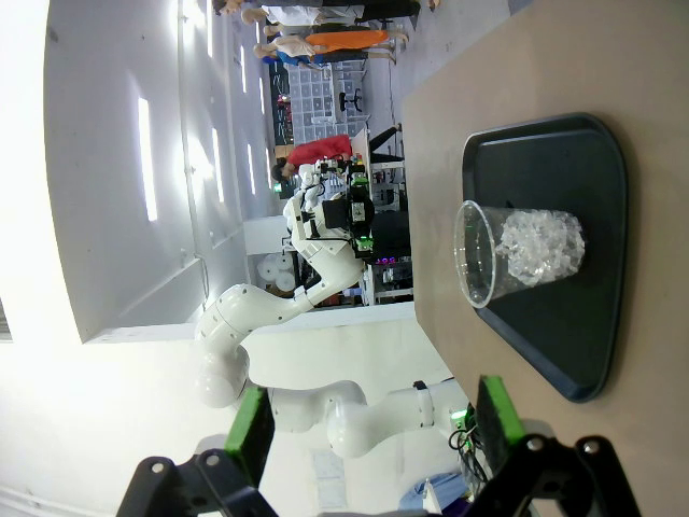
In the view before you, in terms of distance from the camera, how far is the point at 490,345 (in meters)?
0.55

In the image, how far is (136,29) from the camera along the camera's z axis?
2.45 metres

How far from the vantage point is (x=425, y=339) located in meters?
2.01

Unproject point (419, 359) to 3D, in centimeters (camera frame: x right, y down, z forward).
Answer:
(40.3, 46.8, 203.1)

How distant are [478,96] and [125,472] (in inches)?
109.66

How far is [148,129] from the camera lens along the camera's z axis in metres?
2.84

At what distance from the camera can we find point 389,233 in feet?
9.00

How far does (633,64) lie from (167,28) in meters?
4.17

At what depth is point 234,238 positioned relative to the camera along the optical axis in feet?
18.11

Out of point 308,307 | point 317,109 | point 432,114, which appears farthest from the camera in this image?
point 317,109

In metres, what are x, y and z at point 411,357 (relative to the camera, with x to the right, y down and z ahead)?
(0.360, 0.453, 2.023)

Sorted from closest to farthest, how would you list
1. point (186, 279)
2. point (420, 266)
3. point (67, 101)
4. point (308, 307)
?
point (308, 307) < point (420, 266) < point (67, 101) < point (186, 279)

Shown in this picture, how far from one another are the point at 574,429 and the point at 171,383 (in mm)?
2056

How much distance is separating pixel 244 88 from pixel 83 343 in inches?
212.26

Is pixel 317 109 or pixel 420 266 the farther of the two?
pixel 317 109

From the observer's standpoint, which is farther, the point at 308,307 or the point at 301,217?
the point at 308,307

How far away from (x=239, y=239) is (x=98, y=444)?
416.0 cm

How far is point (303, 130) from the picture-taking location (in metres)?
6.28

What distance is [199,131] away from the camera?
423.1cm

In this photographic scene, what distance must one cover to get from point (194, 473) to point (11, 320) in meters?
2.66

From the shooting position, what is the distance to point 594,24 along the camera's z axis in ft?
0.72

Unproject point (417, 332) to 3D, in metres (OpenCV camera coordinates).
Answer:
(0.383, 0.315, 2.003)
